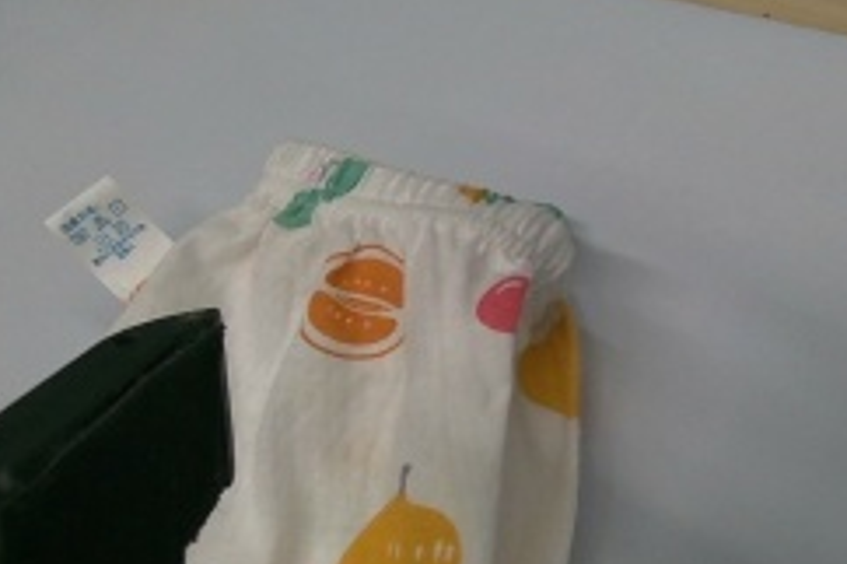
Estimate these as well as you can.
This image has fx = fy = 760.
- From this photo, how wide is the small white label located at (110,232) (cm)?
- ~1.7 cm
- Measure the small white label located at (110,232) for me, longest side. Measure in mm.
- ~31 mm
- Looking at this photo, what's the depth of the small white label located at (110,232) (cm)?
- ~21.4 cm
